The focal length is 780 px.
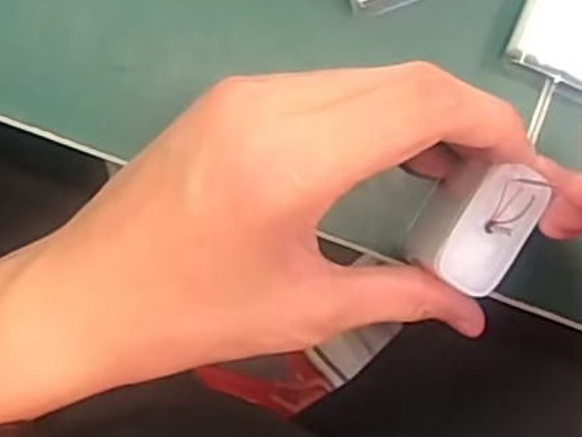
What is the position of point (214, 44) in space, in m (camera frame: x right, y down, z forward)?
(-0.026, -0.061, 0.271)

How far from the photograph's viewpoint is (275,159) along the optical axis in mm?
197

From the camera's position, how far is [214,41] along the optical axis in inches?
10.66

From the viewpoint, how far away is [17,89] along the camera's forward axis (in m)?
0.26

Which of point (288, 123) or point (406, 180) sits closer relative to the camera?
point (288, 123)

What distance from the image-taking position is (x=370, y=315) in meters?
0.25

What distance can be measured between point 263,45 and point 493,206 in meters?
0.10

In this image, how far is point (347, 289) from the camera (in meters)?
0.24

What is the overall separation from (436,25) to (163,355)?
150 mm

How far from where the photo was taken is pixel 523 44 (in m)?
0.27

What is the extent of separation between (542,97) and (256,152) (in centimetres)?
13.4

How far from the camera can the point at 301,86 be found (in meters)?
0.21

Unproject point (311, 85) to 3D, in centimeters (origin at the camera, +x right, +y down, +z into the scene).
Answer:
(0.6, -3.6, 20.7)

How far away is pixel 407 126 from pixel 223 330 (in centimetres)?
8.1

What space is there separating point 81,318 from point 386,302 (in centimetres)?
9.3

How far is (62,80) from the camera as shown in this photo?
26.4 cm

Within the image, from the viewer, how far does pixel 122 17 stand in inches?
10.40

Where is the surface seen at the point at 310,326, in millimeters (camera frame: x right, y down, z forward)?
(6, 33, 240)

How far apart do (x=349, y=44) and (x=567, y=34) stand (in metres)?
0.08
